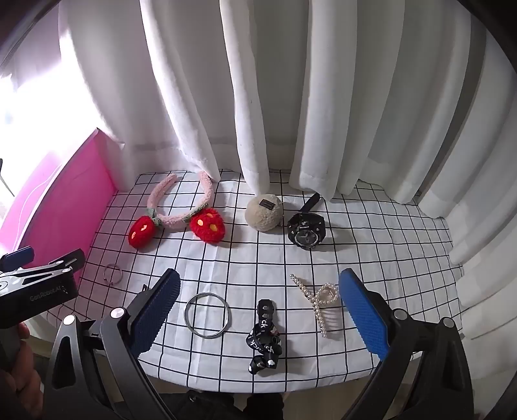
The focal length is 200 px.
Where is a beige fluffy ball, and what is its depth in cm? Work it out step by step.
Location: (264, 213)
Opposite edges: (244, 213), (282, 213)
Apparent size = 282 − 244 = 38 px
Actual size ≈ 6.8 cm
Distance = focal length × actual size / apparent size = 200 × 6.8 / 38 = 35.8 cm
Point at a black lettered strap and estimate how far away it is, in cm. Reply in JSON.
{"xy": [263, 339], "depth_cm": 23.6}
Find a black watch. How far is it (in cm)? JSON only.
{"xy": [305, 231], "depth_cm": 32.0}
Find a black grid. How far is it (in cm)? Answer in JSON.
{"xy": [372, 246], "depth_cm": 34.7}
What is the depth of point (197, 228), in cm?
33.2
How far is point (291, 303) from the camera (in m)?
0.290
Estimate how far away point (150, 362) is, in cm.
21.6
